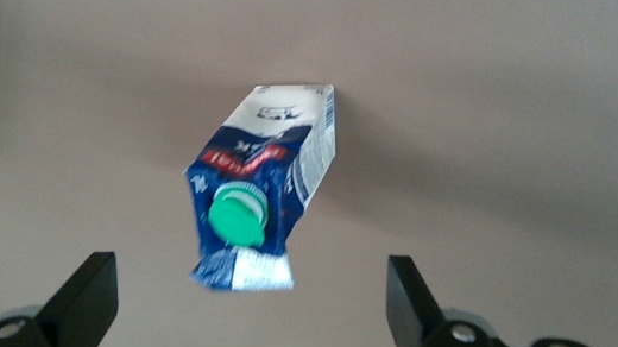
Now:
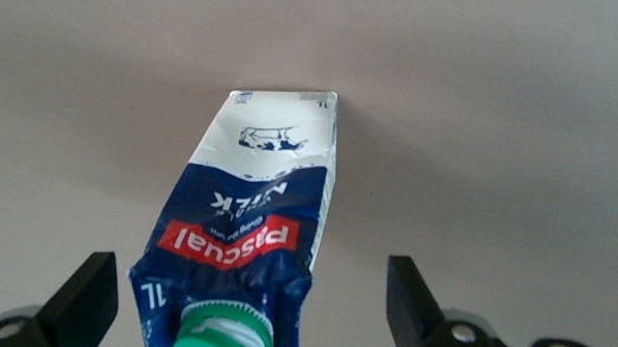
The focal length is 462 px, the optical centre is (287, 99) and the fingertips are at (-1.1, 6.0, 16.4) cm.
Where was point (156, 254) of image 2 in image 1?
[199, 163]
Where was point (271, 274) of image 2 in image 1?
[265, 170]
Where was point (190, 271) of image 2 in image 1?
[220, 171]
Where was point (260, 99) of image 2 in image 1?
[275, 90]
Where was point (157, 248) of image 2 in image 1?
[200, 161]
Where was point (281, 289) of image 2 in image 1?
[270, 179]
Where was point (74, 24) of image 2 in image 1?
[139, 41]
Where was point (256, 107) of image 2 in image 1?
[271, 95]
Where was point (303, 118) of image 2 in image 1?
[303, 100]
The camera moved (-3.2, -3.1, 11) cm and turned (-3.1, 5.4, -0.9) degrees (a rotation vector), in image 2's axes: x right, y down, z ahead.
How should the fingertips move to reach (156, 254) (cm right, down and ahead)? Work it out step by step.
Match in image 1: (199, 163)
Lens distortion: small
With the camera's turn undone = (199, 163) rotated by (3.1, -5.4, 0.9) degrees = (153, 137)
Shift in y = 137 − 254 = -117 px
Pixels from centre = 137 − 99 = 38 px
Depth = (focal length × move down − pixels from centre × move ahead) ÷ shift = (462 × (-3.1) − 38 × 11) ÷ (-117) = (-1432.2 − 418) ÷ (-117) = -1850.2 ÷ (-117) = 15.8 cm
Right of the camera = (x − centre x) × depth ÷ focal length = (156 − 287) × 15.8 ÷ 462 = -4.5 cm
Down from the camera = (y − centre y) × depth ÷ focal length = (254 − 99) × 15.8 ÷ 462 = 5.3 cm
From the fingertips = (right, down, depth) − fingertips = (-4.5, 5.3, 15.8) − (-1.1, 6.0, 16.4) = (-3.4, -0.7, -0.6) cm
Is that point where the fingertips would close? maybe
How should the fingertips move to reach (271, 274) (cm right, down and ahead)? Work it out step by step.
Match in image 1: (265, 170)
Lens distortion: small
With the camera's turn undone = (265, 170) rotated by (3.1, -5.4, 0.9) degrees = (220, 144)
Shift in y = 144 − 274 = -130 px
Pixels from centre = 144 − 99 = 45 px
Depth = (focal length × move down − pixels from centre × move ahead) ÷ shift = (462 × (-3.1) − 45 × 11) ÷ (-130) = (-1432.2 − 495) ÷ (-130) = -1927.2 ÷ (-130) = 14.8 cm
Right of the camera = (x − centre x) × depth ÷ focal length = (271 − 287) × 14.8 ÷ 462 = -0.5 cm
Down from the camera = (y − centre y) × depth ÷ focal length = (274 − 99) × 14.8 ÷ 462 = 5.6 cm
From the fingertips = (right, down, depth) − fingertips = (-0.5, 5.6, 14.8) − (-1.1, 6.0, 16.4) = (0.6, -0.4, -1.6) cm
Is that point where the fingertips would close? yes
